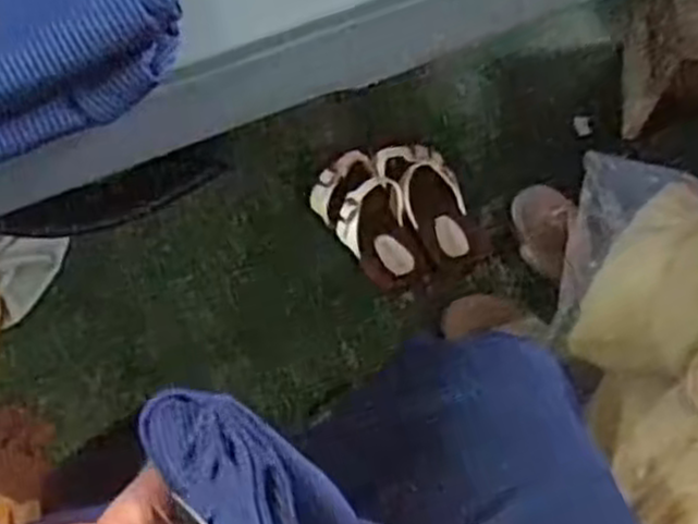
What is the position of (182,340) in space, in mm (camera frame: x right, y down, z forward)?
(-206, 98, 1048)

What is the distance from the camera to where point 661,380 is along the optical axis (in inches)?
32.24

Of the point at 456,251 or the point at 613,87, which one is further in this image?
the point at 613,87

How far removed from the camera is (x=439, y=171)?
1.072 m

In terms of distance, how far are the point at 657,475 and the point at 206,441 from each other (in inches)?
24.80

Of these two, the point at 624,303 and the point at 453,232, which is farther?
the point at 453,232

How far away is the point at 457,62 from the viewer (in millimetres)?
1198

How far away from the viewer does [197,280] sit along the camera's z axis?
1.070m

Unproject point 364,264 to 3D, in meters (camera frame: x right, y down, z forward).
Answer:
(0.019, 0.003, 1.069)

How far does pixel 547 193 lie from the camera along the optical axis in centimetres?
112.0

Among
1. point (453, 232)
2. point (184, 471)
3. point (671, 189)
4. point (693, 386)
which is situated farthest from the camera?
point (453, 232)

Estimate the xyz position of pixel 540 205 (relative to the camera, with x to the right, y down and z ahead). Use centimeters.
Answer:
(25.3, -7.4, 112.3)

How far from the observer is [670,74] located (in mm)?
1137

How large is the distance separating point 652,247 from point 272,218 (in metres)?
0.464

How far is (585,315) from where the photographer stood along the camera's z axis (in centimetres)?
89.5

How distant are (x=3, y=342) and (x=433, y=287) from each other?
528 millimetres

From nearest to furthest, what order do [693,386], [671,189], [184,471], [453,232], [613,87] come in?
[184,471] < [693,386] < [671,189] < [453,232] < [613,87]

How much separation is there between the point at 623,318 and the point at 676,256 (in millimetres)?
82

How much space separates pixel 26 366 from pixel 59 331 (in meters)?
0.057

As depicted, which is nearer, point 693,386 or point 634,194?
point 693,386

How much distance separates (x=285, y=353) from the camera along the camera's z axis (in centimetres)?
105.5

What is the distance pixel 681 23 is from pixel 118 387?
0.841 metres

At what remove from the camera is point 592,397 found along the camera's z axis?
2.869 feet
